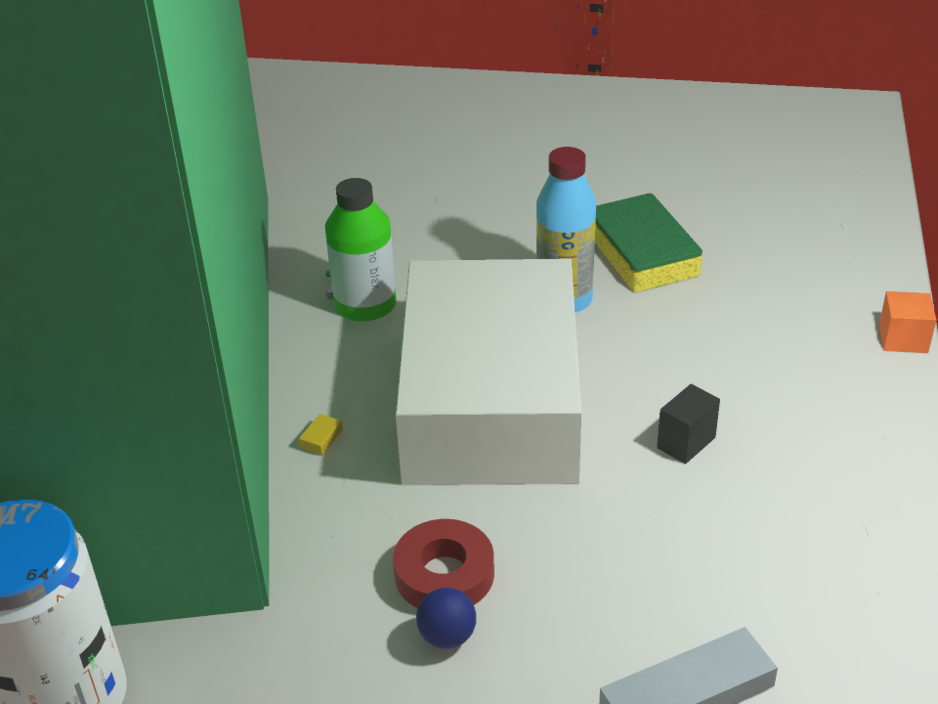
1. am i right that the block at x=907, y=322 is further from camera than pixel x=834, y=149
Return a boolean.
False
2. What is the direct line distance between pixel x=102, y=581 and the bottle at x=360, y=253? [cm]
About 36.2 centimetres
3. What's the z-distance of the box at x=490, y=374 from the camera? [cm]
About 100.1 centimetres
